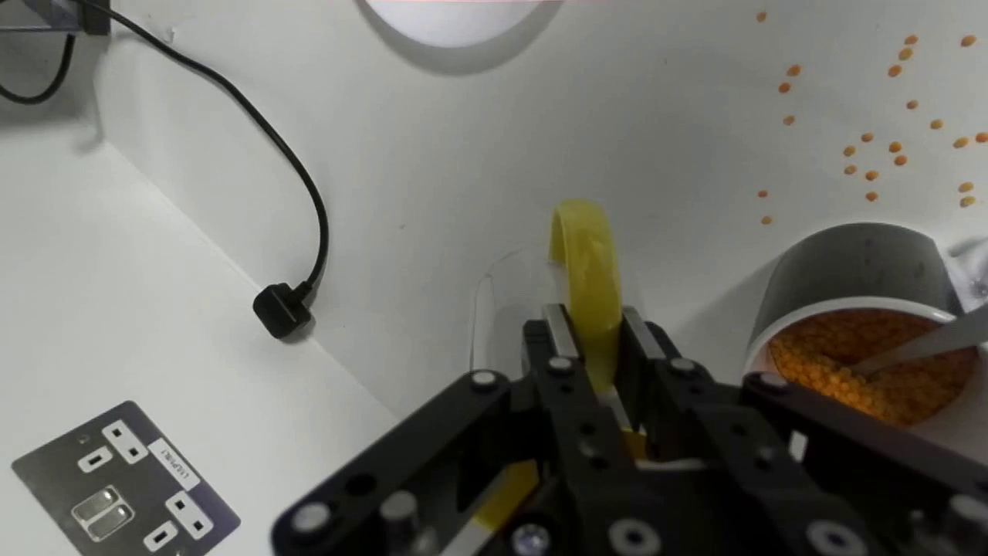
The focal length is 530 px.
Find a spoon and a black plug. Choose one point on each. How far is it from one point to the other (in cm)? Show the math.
Spoon: at (962, 333), depth ≈ 17.3 cm
Black plug: at (282, 313), depth ≈ 50.7 cm
Gap across the image ≈ 35.1 cm
Depth gap = 50.7 - 17.3 = 33.4 cm
Straight-line distance = √(gap across the image² + depth gap²) = √(35.1² + 33.4²) = 48.5 cm
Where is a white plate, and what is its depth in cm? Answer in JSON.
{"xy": [441, 24], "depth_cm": 33.5}
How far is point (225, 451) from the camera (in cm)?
45.2
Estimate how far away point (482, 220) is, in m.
0.388
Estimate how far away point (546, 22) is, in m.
0.310
